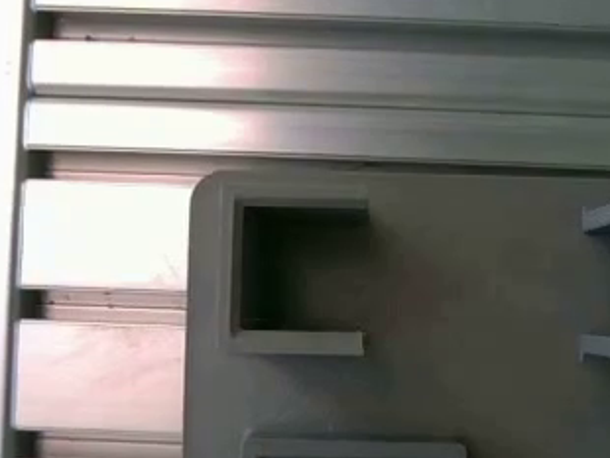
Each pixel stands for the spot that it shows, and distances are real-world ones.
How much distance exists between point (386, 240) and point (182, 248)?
0.190 ft

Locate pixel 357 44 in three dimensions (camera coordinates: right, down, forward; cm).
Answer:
(1.5, -5.3, 22.8)

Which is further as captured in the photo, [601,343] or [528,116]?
[528,116]

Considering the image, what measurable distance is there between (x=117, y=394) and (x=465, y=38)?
142 mm

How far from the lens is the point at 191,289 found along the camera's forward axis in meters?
0.22

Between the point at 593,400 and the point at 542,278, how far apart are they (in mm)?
36

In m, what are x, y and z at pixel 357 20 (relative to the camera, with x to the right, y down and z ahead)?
(0.015, -0.059, 0.227)

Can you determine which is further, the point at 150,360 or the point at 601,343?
the point at 150,360

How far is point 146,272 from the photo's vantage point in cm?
22.3

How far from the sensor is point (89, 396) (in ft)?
0.72

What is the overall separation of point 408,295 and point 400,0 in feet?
0.28

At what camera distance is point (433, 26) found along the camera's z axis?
22.6 centimetres

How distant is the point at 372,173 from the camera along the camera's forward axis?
21.7 cm

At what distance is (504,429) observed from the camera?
0.681 feet

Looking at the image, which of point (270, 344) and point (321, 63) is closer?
point (270, 344)

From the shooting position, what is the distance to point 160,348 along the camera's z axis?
0.724ft

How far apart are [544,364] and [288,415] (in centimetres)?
7.1

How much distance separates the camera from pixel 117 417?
220 millimetres

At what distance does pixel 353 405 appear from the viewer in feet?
0.69

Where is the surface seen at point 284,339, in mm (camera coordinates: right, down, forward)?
(-5, 25, 174)

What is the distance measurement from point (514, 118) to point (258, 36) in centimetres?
7.7
